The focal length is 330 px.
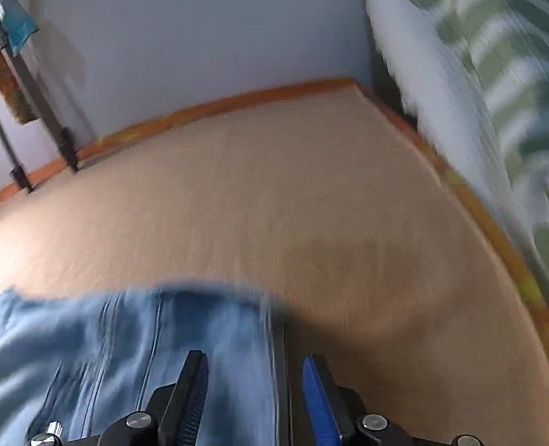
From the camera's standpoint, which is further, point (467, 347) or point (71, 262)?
point (71, 262)

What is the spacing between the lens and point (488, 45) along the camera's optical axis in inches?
8.57

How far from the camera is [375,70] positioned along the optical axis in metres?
0.50

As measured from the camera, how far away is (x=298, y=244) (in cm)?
25.0

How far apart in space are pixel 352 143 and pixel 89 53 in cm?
42.2

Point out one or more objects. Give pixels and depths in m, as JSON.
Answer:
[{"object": "pants", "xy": [121, 357], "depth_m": 0.170}]

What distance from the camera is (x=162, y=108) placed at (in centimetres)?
50.8

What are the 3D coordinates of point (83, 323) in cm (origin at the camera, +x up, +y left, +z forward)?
(-6.7, 13.3, 19.1)

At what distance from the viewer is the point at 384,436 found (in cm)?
6.2

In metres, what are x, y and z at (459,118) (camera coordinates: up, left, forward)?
(0.112, -0.187, 0.281)

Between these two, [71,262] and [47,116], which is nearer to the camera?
[71,262]

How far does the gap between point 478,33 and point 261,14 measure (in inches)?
12.53

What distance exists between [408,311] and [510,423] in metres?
0.10

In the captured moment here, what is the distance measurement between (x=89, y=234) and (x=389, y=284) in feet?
1.02

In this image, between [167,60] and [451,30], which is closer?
[451,30]

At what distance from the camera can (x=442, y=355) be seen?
0.509 ft

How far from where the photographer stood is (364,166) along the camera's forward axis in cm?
30.7

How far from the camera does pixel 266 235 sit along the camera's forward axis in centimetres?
26.7
